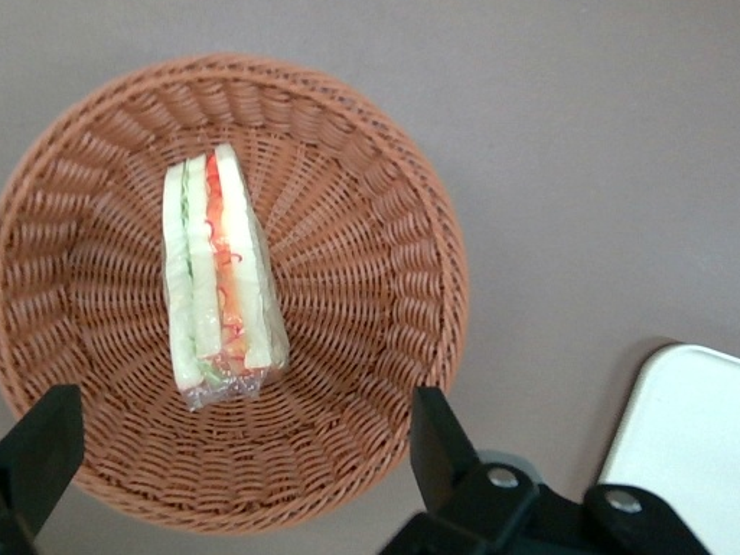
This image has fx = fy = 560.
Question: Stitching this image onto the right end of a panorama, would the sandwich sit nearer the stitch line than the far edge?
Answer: yes

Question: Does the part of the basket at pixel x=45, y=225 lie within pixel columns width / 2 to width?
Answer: no

